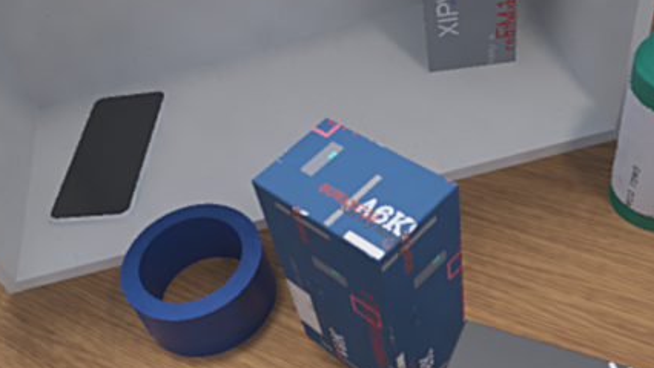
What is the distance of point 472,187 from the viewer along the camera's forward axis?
559 mm

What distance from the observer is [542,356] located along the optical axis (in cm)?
23.6

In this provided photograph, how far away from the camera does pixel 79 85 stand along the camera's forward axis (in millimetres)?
704

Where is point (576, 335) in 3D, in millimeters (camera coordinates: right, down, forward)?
(156, 96, 459)

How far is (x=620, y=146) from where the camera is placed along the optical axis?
0.49 meters

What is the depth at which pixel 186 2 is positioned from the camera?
2.191 ft

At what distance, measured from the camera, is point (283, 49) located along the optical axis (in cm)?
70.8

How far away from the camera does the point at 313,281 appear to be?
0.41m

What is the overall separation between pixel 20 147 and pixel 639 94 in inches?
19.75

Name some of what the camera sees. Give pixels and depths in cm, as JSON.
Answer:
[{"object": "phone", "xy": [111, 160], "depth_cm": 62.6}]

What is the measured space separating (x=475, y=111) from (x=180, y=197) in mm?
251

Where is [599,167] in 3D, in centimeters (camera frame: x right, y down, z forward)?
(20.0, -1.1, 55.2)

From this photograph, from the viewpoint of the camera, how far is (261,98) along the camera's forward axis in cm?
66.1
